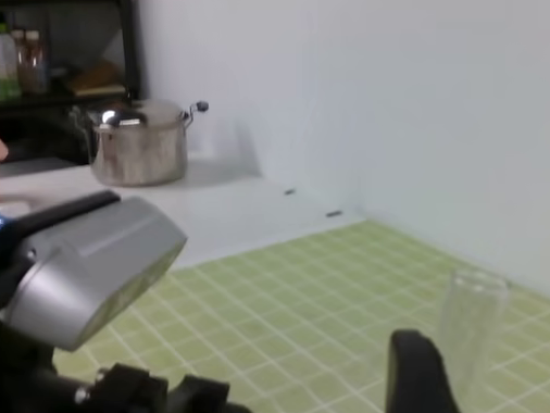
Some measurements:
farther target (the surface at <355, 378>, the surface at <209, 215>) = The surface at <209, 215>
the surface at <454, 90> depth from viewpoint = 92.7 centimetres
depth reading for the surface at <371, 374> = 67.8 centimetres
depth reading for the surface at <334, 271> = 91.7 centimetres
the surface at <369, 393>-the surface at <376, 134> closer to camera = The surface at <369, 393>
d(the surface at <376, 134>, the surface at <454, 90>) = 17.9 centimetres
